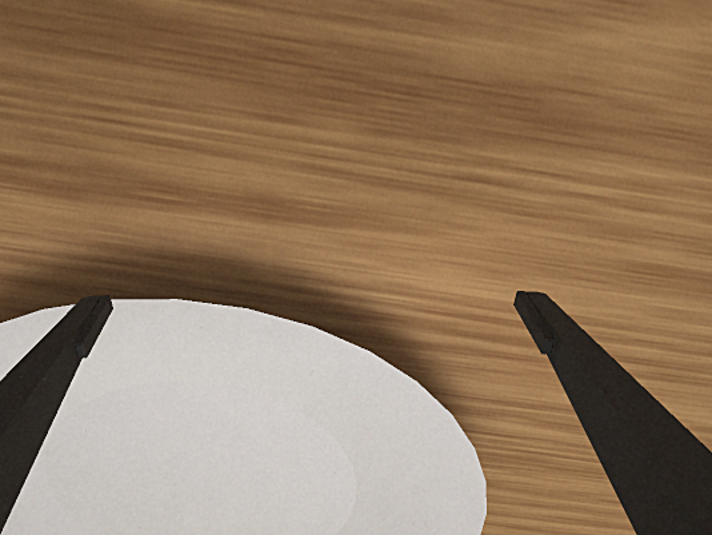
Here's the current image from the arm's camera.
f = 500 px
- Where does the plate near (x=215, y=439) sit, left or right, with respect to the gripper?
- From what I can see, left.
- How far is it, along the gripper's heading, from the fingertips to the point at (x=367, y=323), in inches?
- 1.3 in ahead.
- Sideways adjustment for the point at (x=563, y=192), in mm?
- About 72 mm right.
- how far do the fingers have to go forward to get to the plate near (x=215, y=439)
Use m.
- 0.030 m.
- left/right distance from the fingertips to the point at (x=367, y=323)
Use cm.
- Best guess: 1.9 cm right.
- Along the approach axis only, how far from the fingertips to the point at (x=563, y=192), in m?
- That'd be 0.031 m.
